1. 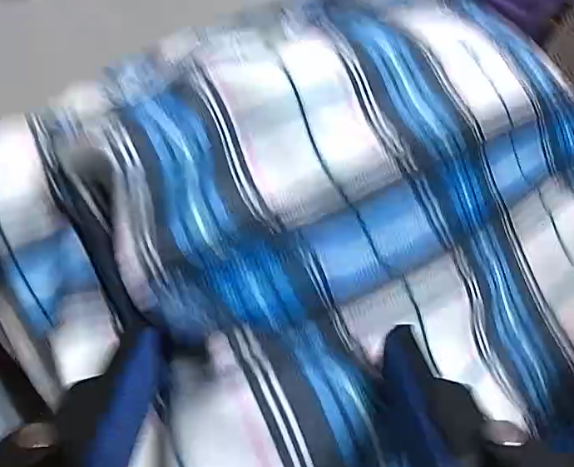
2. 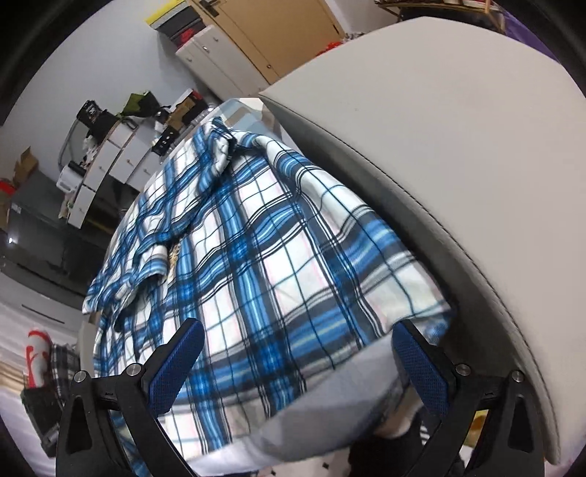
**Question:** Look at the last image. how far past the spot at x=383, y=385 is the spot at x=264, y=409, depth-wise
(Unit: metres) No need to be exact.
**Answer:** 0.03

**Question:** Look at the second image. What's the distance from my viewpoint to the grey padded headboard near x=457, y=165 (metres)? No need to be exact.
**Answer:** 0.08

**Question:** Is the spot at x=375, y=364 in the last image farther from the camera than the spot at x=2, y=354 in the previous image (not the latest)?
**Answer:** No

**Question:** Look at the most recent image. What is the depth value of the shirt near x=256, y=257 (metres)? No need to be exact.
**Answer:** 0.19

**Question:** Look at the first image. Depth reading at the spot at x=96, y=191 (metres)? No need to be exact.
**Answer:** 0.14

